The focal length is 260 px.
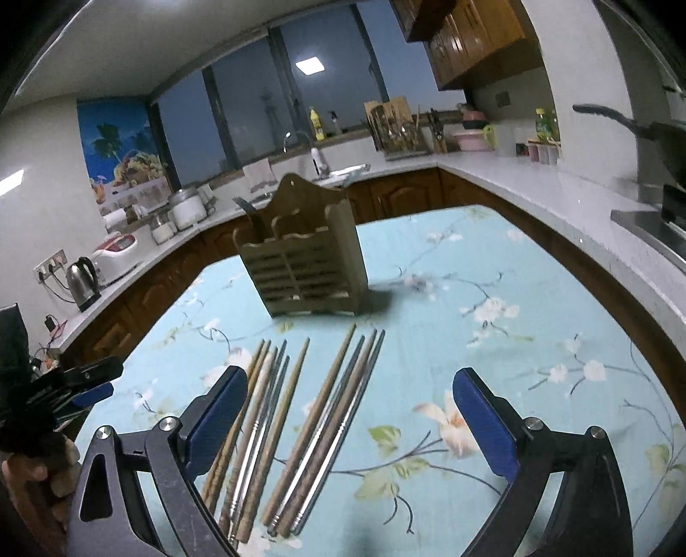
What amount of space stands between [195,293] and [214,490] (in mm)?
512

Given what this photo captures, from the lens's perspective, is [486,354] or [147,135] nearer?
[486,354]

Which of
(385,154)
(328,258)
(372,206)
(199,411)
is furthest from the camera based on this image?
(385,154)

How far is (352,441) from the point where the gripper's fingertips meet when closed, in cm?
10.1

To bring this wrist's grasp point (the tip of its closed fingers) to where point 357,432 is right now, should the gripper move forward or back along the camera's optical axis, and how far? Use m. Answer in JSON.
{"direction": "forward", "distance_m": 0.065}

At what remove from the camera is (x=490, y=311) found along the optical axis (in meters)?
0.269

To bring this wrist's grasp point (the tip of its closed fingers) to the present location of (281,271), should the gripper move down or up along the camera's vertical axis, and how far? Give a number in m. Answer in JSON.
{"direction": "up", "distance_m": 0.065}

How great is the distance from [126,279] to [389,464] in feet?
4.460

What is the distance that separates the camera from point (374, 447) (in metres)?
0.179

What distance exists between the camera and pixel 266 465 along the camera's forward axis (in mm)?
180

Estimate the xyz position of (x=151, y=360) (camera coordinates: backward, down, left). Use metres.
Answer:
(-0.361, 0.120, 0.348)

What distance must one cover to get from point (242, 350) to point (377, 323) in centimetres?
18.4

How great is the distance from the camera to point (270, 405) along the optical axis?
239mm

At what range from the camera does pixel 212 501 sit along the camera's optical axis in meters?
0.149

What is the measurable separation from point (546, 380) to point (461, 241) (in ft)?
1.018

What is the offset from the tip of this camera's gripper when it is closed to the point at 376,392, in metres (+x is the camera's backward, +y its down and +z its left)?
(-0.096, 0.053, -0.024)

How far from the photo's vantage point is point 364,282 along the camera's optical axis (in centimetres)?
36.5

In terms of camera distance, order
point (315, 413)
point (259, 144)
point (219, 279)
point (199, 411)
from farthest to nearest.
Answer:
point (259, 144)
point (219, 279)
point (315, 413)
point (199, 411)

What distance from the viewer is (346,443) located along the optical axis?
187 mm

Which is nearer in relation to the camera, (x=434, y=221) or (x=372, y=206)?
(x=434, y=221)

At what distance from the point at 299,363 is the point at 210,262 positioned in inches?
60.78

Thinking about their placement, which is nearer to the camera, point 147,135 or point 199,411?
point 199,411

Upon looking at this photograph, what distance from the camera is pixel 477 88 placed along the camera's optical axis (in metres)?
1.327

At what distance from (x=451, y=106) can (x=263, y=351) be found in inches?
82.58

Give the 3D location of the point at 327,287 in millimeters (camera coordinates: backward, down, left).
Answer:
(-329, -7, 26)

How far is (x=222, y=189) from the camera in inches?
74.14

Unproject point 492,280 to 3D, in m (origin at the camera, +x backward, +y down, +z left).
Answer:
(-0.314, -0.017, -0.191)
